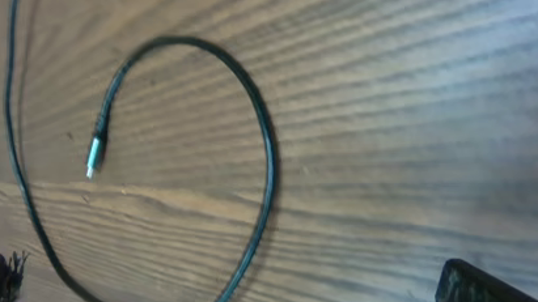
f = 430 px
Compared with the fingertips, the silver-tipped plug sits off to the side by 9.9 cm left.
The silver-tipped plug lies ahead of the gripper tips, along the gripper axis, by 18.5 cm.
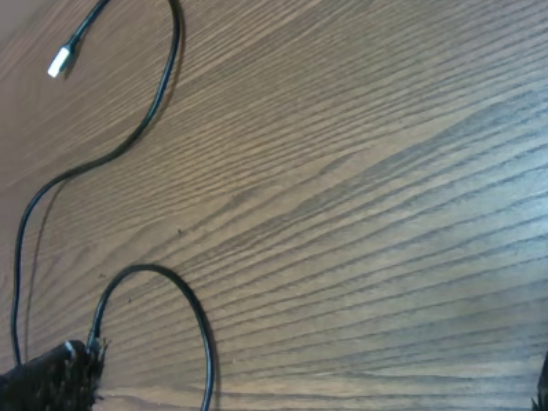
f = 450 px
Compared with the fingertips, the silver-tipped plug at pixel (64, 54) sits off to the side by 24.5 cm left.
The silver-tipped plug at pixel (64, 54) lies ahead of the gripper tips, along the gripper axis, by 35.7 cm.
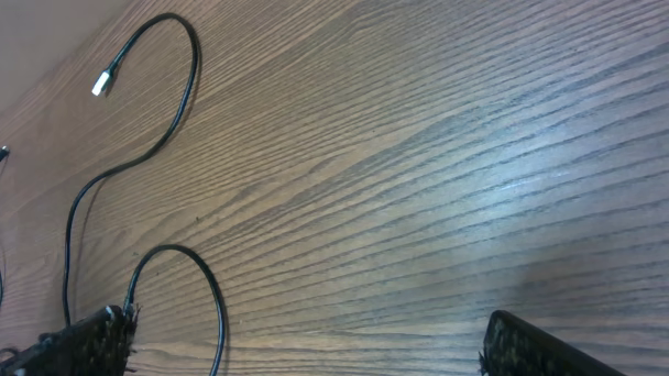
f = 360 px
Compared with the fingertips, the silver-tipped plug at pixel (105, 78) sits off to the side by 24.4 cm left.
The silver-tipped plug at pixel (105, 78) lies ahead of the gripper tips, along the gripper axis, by 35.6 cm.
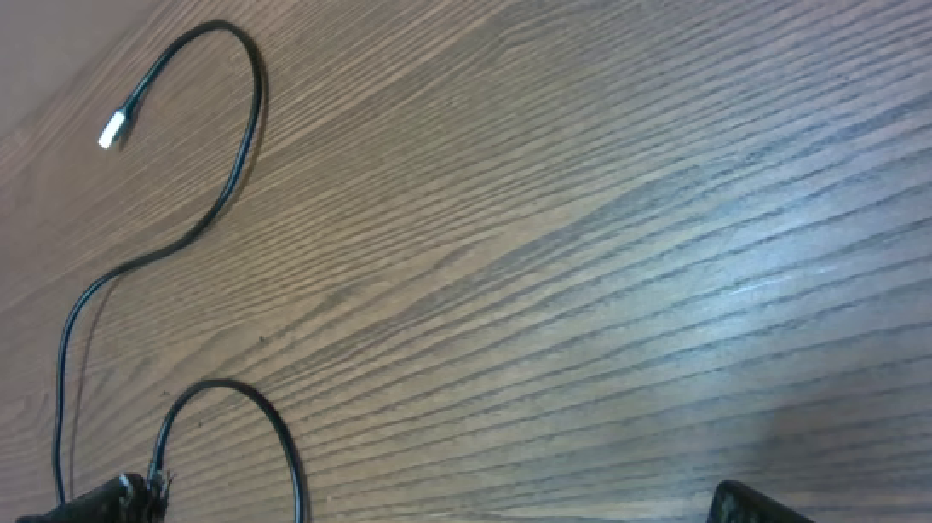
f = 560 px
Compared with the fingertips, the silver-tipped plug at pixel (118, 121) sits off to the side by 24.5 cm left.
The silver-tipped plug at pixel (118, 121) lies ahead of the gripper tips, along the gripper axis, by 35.8 cm.
